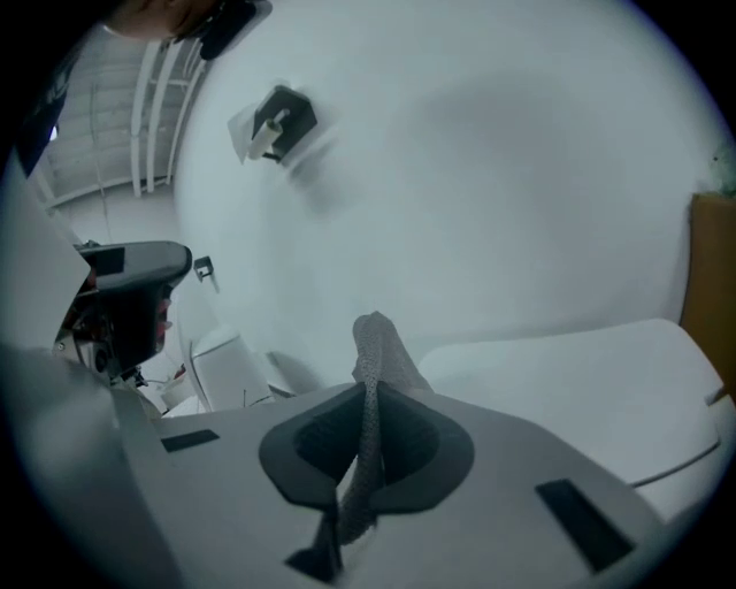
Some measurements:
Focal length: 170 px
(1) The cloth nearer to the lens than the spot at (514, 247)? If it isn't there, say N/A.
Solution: Yes
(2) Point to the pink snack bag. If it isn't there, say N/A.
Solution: N/A
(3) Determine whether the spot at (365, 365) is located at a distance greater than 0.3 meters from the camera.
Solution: No
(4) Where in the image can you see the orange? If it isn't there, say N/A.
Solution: N/A
